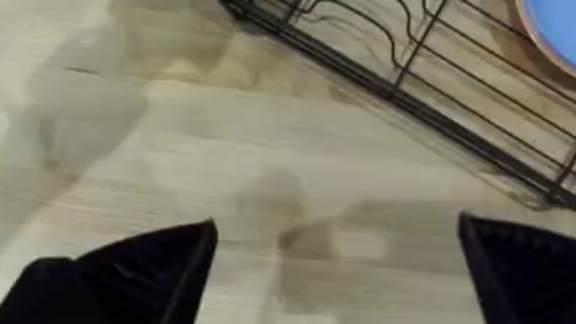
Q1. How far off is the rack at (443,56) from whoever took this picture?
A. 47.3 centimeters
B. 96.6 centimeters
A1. A. 47.3 centimeters

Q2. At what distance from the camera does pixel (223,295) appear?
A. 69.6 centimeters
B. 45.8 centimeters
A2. B. 45.8 centimeters

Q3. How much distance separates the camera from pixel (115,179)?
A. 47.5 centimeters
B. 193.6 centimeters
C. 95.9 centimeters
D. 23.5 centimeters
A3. A. 47.5 centimeters

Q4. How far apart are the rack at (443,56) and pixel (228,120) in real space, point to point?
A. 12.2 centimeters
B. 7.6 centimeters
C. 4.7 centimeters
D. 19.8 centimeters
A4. D. 19.8 centimeters

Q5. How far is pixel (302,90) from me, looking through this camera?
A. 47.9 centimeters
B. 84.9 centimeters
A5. A. 47.9 centimeters

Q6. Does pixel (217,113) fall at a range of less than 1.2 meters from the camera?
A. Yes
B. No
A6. A. Yes

